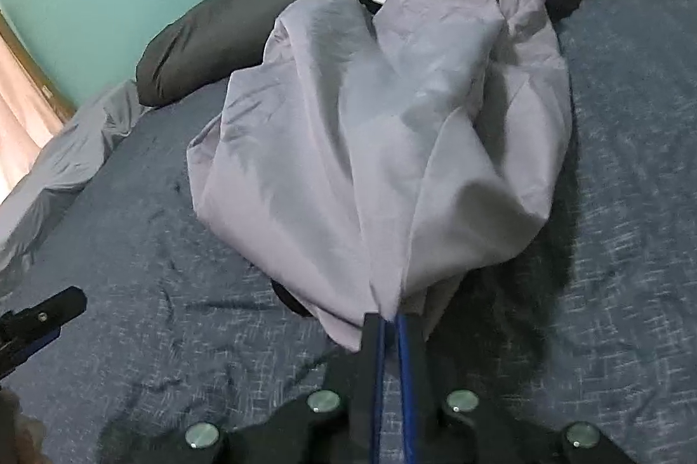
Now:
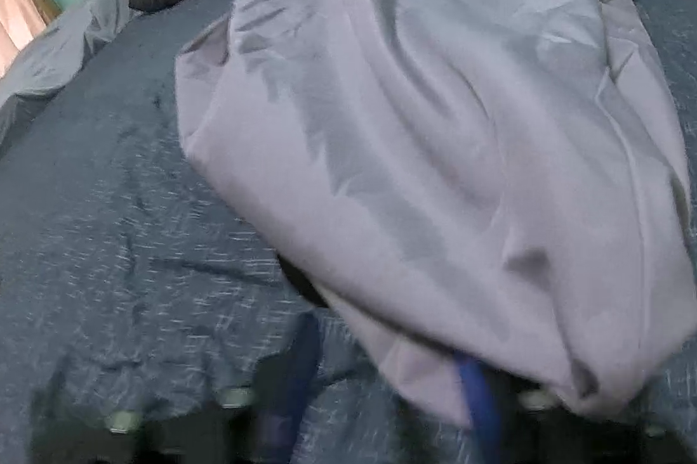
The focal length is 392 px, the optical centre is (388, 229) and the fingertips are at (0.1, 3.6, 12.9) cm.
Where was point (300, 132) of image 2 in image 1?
[257, 190]
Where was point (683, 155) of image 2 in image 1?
[555, 159]
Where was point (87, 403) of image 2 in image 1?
[139, 418]
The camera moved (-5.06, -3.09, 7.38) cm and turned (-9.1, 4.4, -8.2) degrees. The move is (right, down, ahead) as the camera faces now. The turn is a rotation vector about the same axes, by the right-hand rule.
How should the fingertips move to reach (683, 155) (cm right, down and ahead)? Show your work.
Same point in image 1: (555, 159)
Lens distortion: too large to triangulate
Depth ≈ 15.1 cm
Right of the camera ≈ 14.6 cm
Down from the camera ≈ -3.7 cm
Offset = (right, down, depth) - fingertips = (14.6, -3.7, 15.1) - (0.1, 3.6, 12.9) = (14.5, -7.3, 2.2) cm
Would closing now pinch that exact spot? no
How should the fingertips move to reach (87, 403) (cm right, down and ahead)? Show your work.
Same point in image 1: (139, 418)
Lens distortion: too large to triangulate
Depth ≈ 18.8 cm
Right of the camera ≈ -20.6 cm
Down from the camera ≈ 12.0 cm
Offset = (right, down, depth) - fingertips = (-20.6, 12.0, 18.8) - (0.1, 3.6, 12.9) = (-20.7, 8.4, 5.9) cm
Would closing now pinch that exact spot? no
